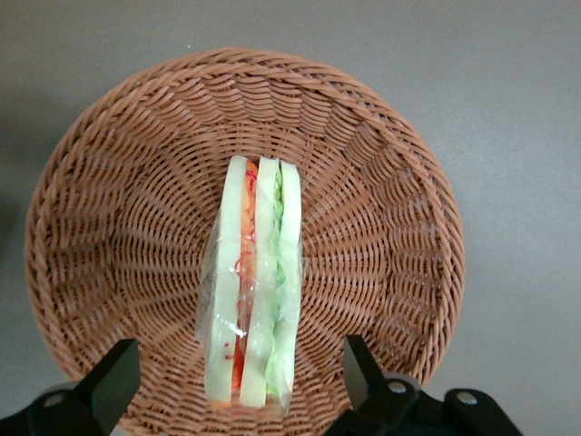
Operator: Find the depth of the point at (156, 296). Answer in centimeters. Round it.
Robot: 28
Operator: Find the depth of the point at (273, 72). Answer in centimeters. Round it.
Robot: 21
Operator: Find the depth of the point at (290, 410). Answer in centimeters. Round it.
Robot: 28
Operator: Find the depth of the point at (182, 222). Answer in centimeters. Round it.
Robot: 27
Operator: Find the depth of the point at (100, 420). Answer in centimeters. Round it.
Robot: 11
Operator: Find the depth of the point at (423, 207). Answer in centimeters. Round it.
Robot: 23
